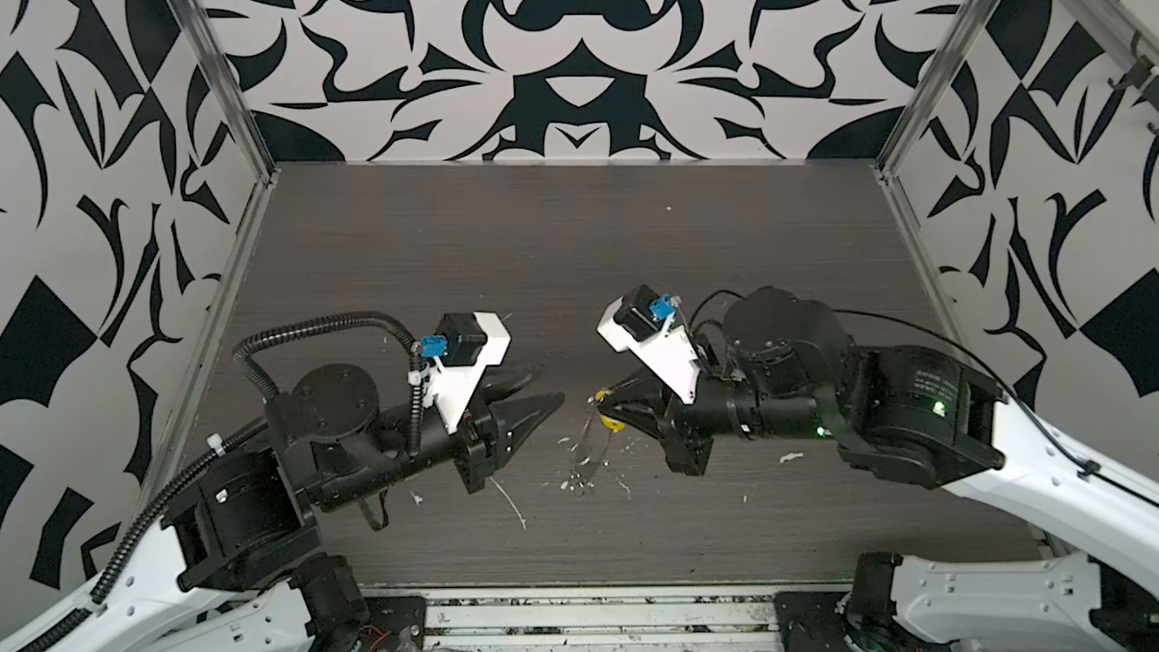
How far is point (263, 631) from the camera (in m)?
0.603
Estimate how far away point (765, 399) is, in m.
0.479
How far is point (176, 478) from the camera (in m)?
0.473
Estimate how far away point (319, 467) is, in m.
0.452
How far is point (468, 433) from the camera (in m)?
0.501
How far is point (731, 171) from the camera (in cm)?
123.5
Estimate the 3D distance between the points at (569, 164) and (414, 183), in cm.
29.1
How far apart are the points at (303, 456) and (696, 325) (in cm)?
29.4
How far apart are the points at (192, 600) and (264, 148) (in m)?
0.956
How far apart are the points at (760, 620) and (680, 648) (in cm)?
10.1
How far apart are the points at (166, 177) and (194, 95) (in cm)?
15.5
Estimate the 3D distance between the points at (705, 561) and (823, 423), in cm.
43.9
